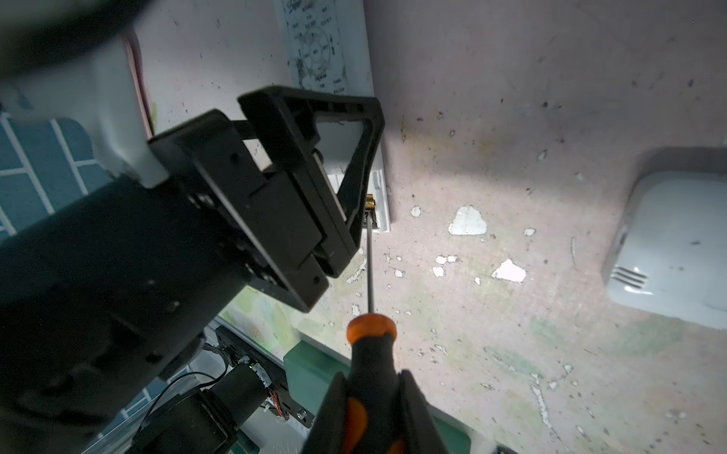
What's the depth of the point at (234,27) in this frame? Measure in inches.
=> about 7.4 inches
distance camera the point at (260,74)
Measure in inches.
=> about 7.5 inches
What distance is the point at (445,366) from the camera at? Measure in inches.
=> about 7.7 inches
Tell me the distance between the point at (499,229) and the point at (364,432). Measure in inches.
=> about 4.6 inches
